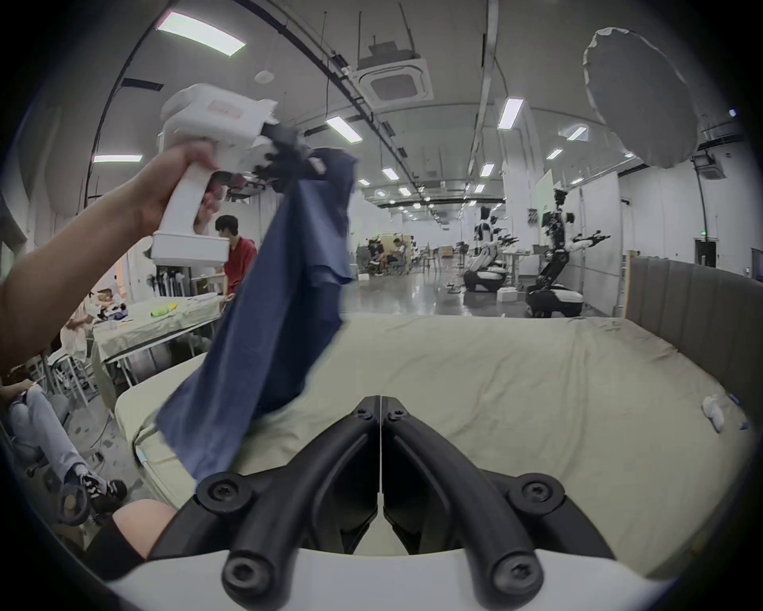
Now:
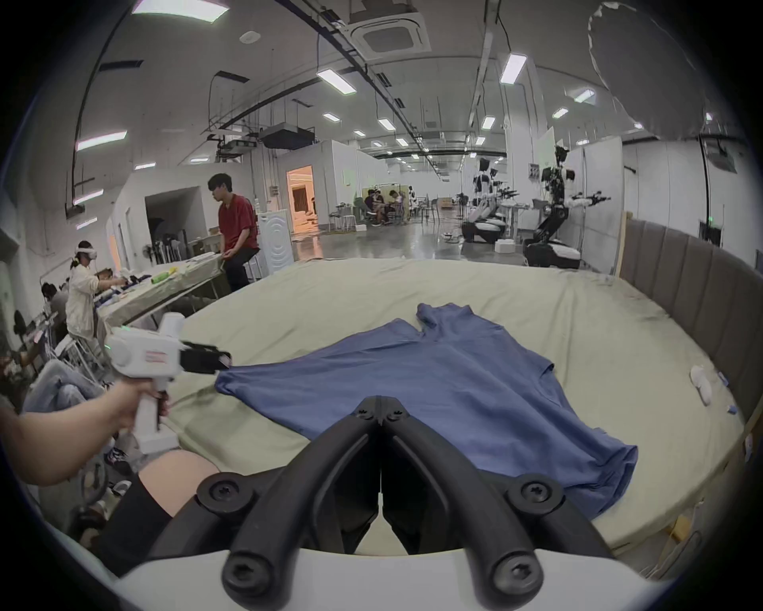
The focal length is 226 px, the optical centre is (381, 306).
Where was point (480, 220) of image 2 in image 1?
[482, 269]
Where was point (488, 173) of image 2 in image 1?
[488, 221]
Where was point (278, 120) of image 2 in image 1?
hidden
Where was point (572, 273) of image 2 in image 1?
[579, 320]
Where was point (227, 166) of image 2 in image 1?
[235, 206]
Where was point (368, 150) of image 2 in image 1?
[372, 199]
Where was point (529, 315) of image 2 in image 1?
[543, 374]
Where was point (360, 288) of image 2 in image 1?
[367, 348]
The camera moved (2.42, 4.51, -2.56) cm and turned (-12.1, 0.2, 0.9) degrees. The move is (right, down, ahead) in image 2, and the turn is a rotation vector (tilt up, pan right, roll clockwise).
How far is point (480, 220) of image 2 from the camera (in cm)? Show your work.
Same point in image 1: (482, 269)
Lens distortion: too large to triangulate
Depth ~ 379.0 cm
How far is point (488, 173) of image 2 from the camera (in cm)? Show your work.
Same point in image 1: (488, 221)
Lens distortion: too large to triangulate
Depth ~ 330.4 cm
